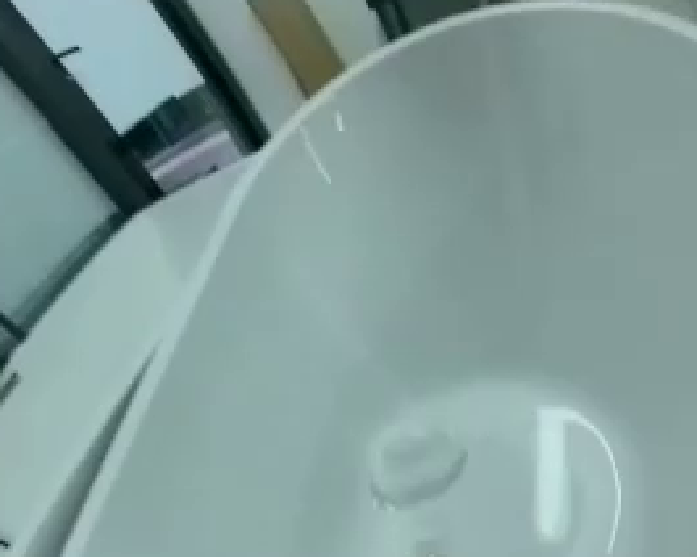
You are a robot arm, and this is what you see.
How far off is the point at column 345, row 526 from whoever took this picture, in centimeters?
Around 61.3 centimeters.

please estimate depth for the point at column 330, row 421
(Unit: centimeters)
Around 68.4 centimeters.

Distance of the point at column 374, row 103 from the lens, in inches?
Around 29.2 inches.

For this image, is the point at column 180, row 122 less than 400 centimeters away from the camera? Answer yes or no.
Yes.

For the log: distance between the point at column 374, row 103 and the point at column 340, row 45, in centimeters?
Around 225.8 centimeters.

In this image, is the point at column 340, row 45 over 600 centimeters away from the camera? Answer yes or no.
No.

